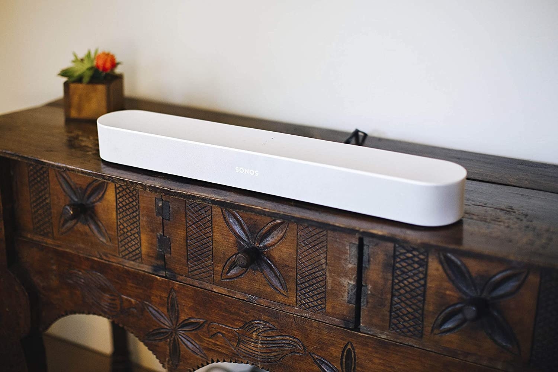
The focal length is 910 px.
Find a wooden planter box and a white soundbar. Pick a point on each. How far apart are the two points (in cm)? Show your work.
Wooden planter box: pixel (93, 99), depth ≈ 184.6 cm
White soundbar: pixel (286, 166), depth ≈ 142.3 cm
Difference in the image plane ≈ 41.7 cm
Depth difference = 184.6 - 142.3 = 42.3 cm
Total distance = √(difference in the image plane² + depth difference²) = √(41.7² + 42.3²) = 59.4 cm
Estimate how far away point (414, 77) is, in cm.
170.3
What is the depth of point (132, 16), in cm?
197.6
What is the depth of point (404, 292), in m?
1.387
